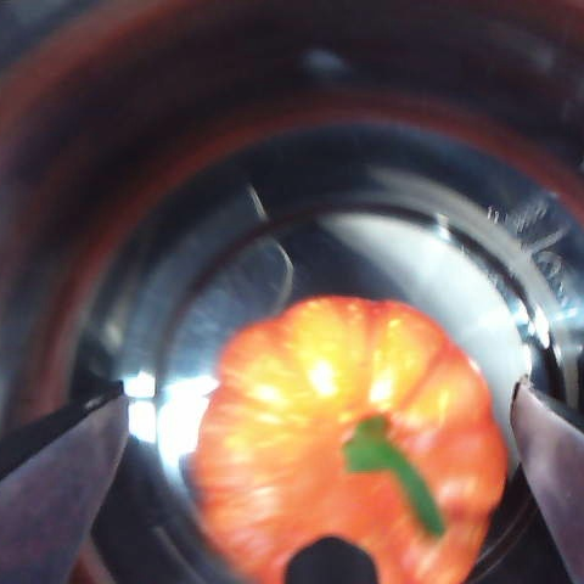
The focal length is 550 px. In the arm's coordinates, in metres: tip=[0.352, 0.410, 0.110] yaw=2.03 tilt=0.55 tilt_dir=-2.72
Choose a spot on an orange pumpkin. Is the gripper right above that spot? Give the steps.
Orange pumpkin: pixel (348, 438)
Where the gripper would land: (322, 396)
Offset right in the image: about 0.005 m
Offset up in the image: about -0.008 m
Image right, in the arm's axes = (cos(yaw), sin(yaw)) = (cos(2.03), sin(2.03)) = (-0.443, 0.896)
Image up, in the arm's axes = (-sin(yaw), cos(yaw)) = (-0.896, -0.443)
Move = offset right * image right + offset up * image up = 0.005 * (-0.443, 0.896) + (-0.008) * (-0.896, -0.443) = (0.005, 0.008) m
Target = tip + move = (0.352, 0.410) + (0.005, 0.008) = (0.357, 0.418) m
Distance to move = sqrt(0.005^2 + 0.008^2) = 0.009 m
Lined up (within 0.02 m)? 0.009 < 0.02, so yes
